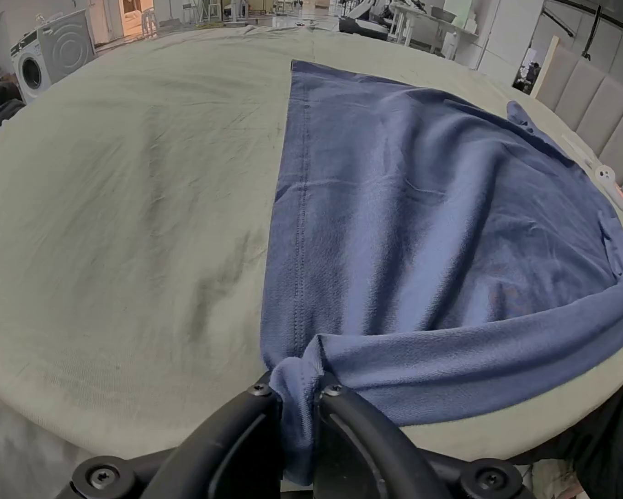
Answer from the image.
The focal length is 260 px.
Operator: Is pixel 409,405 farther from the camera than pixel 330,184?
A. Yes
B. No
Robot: B
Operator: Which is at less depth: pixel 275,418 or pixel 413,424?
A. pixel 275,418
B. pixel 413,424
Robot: A
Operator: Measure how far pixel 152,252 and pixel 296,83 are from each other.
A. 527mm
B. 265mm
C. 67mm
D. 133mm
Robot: B
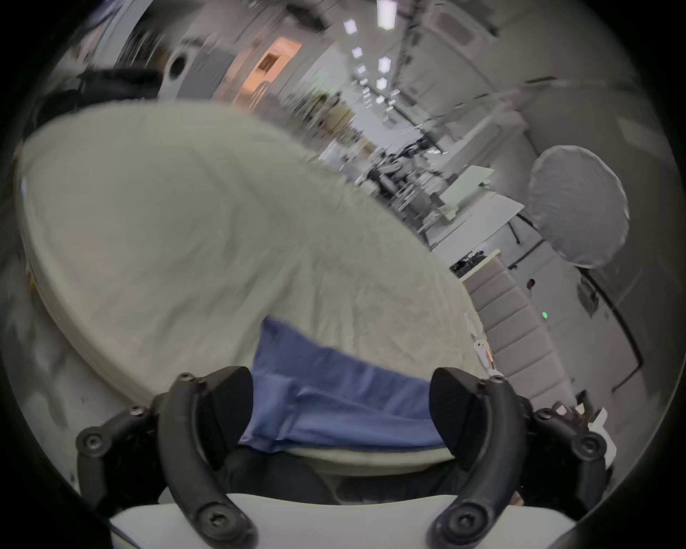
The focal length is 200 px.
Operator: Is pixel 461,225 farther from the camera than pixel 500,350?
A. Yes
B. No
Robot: A
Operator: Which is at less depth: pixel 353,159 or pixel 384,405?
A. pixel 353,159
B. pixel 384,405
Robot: B
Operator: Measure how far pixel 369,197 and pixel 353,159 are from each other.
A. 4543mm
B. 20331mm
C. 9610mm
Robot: A
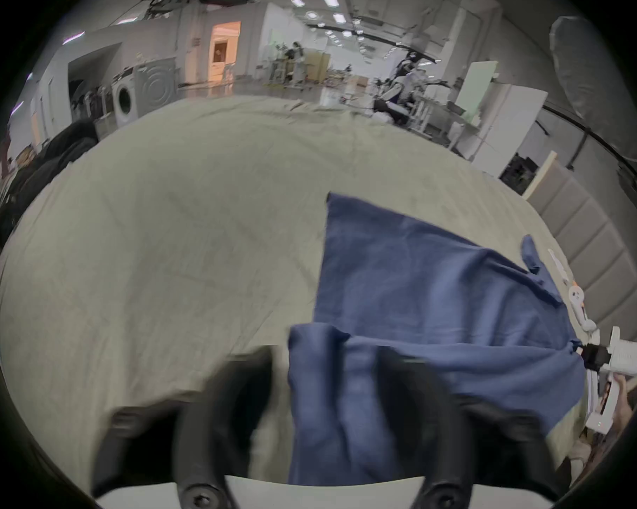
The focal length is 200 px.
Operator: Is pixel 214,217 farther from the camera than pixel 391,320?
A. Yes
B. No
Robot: A
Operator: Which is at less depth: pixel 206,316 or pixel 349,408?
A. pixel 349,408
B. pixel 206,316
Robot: A
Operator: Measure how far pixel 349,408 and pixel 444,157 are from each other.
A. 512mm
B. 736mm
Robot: B
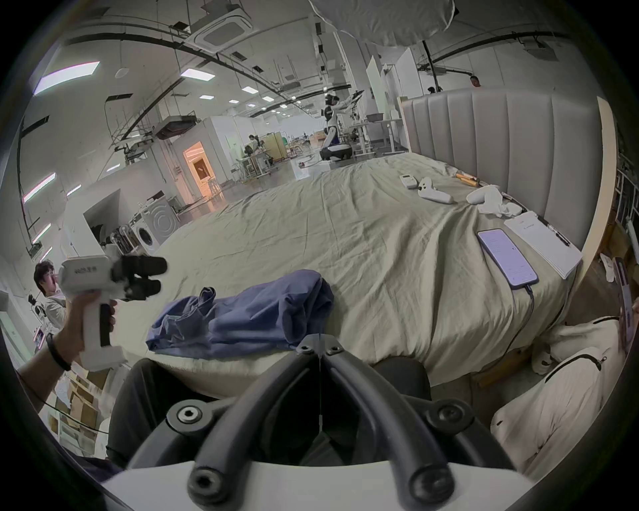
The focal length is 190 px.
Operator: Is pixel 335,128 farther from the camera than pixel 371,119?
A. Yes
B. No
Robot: A
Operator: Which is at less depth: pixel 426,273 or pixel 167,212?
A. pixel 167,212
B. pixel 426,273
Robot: B
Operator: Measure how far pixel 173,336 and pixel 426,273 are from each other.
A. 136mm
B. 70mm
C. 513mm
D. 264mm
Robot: C
